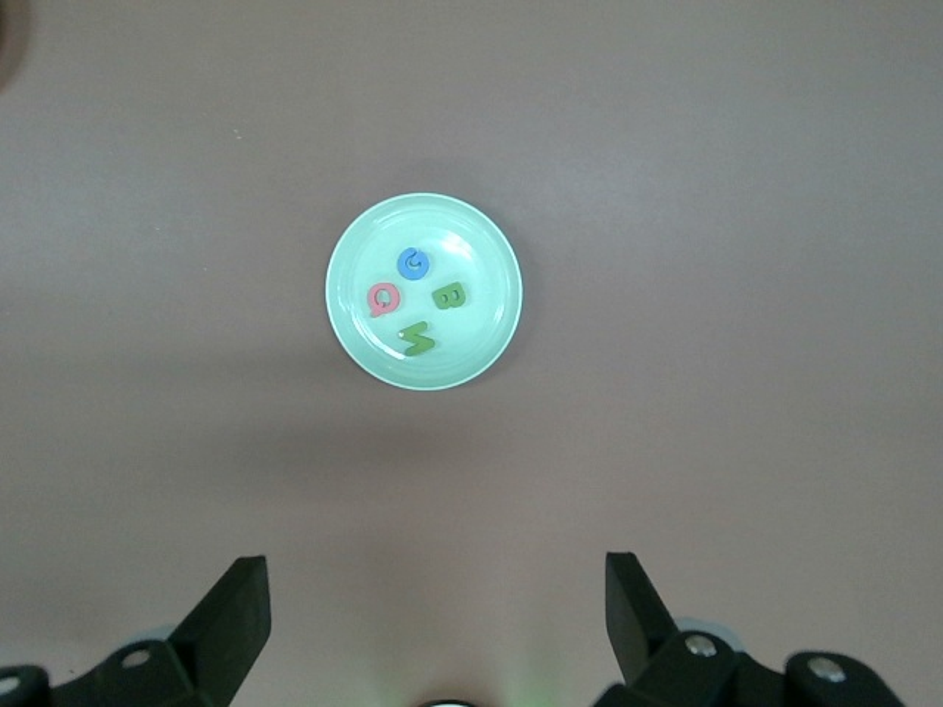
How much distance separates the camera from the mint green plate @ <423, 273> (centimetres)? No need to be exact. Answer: 59 cm.
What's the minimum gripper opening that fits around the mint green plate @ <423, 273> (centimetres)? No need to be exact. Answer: 20 cm.
